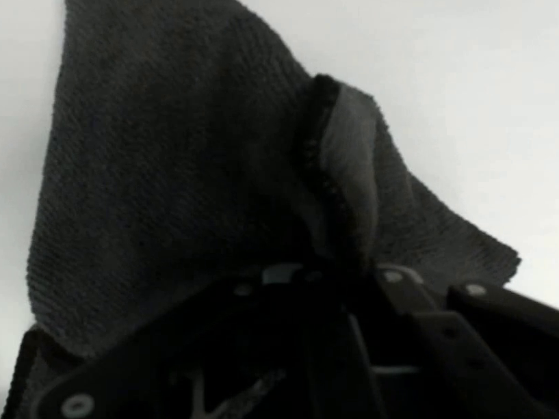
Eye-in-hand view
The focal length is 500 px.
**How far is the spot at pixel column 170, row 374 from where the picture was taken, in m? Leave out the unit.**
0.094

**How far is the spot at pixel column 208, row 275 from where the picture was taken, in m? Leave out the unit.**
0.125

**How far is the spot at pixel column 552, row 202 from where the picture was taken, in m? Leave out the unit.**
0.248

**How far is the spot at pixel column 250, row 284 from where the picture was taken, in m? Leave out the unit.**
0.122

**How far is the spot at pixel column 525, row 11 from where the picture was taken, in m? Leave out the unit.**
0.253

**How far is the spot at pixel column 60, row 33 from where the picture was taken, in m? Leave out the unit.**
0.184

